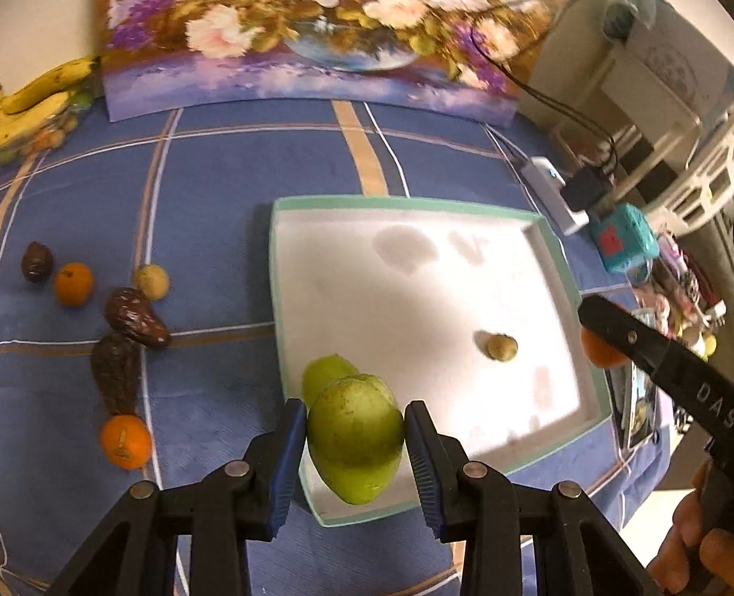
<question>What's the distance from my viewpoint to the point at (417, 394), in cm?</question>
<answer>22.7 centimeters</answer>
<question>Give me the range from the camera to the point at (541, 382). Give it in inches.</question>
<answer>10.3 inches</answer>
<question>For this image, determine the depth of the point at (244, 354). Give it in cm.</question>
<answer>20.8 centimeters</answer>
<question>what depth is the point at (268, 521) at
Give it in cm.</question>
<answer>5.7 centimeters</answer>
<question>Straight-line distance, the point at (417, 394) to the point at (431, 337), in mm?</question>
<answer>47 millimeters</answer>
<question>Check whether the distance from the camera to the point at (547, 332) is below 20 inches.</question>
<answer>Yes</answer>
